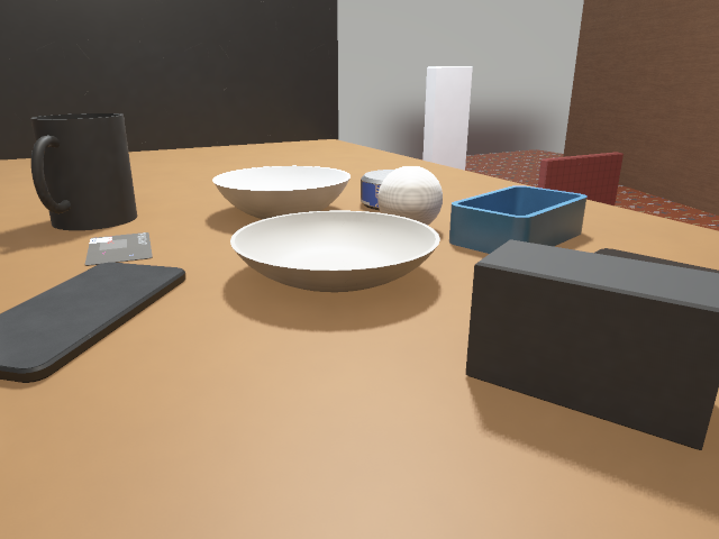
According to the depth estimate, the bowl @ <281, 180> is 65.7 centimeters from the camera.
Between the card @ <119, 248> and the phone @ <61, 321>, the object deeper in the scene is the card.
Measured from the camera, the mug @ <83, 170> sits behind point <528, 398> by 25.6 centimeters.
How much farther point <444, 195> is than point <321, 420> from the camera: 44.7 centimeters.
